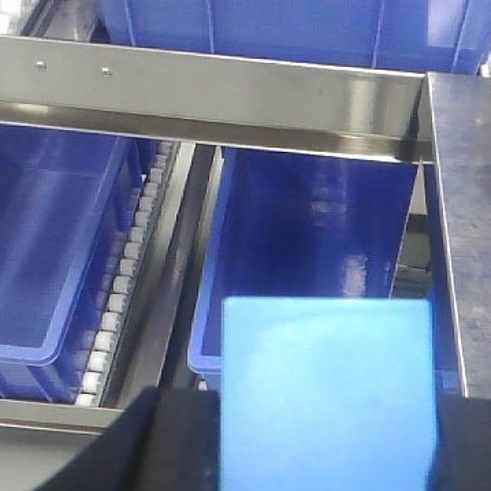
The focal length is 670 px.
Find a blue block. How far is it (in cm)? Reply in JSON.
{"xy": [328, 408], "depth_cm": 10.7}
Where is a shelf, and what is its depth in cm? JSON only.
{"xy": [159, 89], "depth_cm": 57.5}
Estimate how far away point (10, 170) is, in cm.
114.7
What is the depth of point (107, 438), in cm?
10.7
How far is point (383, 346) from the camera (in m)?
0.109
